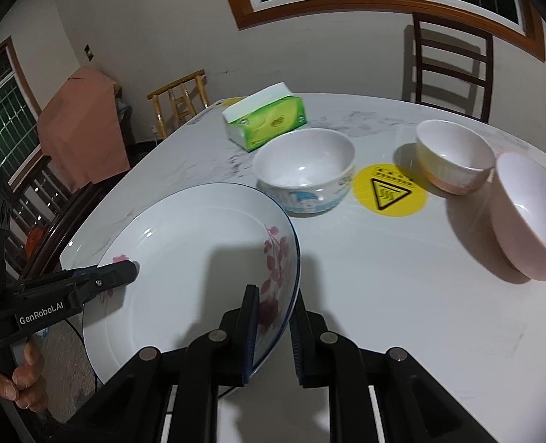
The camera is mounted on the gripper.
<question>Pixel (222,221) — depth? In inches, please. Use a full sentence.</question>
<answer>Seen from the camera, pixel (222,221) lies at a depth of 6.7 inches.</answer>
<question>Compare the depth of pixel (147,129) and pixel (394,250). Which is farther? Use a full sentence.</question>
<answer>Between pixel (147,129) and pixel (394,250), the greater distance from the camera belongs to pixel (147,129).</answer>
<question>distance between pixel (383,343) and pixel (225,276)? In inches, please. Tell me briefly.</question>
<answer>The Euclidean distance from pixel (383,343) to pixel (225,276) measures 5.3 inches.</answer>
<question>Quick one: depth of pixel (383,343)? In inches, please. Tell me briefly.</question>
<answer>From the lens, pixel (383,343) is about 5.9 inches away.</answer>
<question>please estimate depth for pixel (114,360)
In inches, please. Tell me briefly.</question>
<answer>Pixel (114,360) sits 4.4 inches from the camera.</answer>
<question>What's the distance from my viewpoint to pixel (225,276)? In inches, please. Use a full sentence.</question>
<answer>As far as I can tell, pixel (225,276) is 5.9 inches from the camera.</answer>
